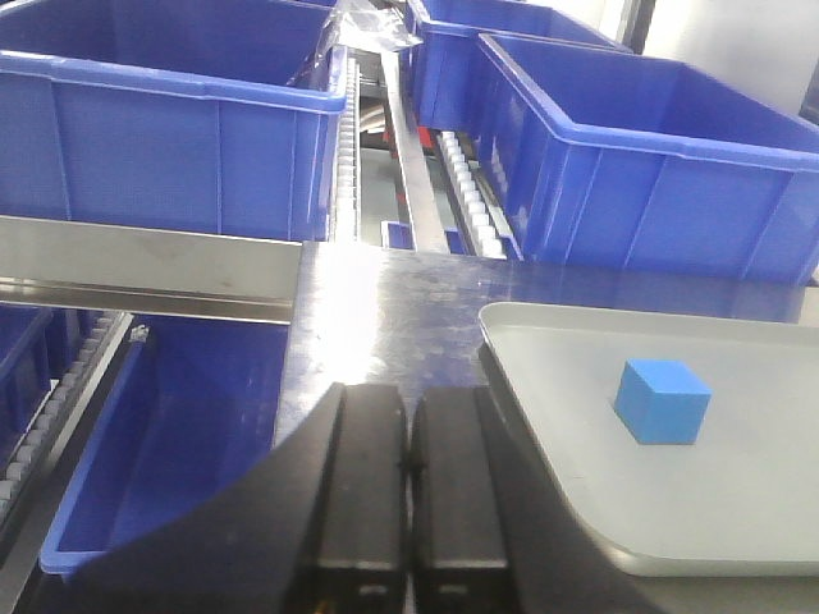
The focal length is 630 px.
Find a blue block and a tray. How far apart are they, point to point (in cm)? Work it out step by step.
Blue block: at (660, 403), depth: about 35.0 cm
Tray: at (726, 504), depth: about 32.6 cm
Difference in the image plane: about 5.2 cm
Depth difference = 35.0 - 32.6 = 2.4 cm
Straight-line distance = sqrt(difference in the image plane^2 + depth difference^2) = sqrt(5.2^2 + 2.4^2) = 5.7 cm
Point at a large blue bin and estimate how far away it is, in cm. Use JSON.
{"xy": [183, 427], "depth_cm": 132.8}
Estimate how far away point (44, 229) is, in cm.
56.7
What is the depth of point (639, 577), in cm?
27.8
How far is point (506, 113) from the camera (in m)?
0.781
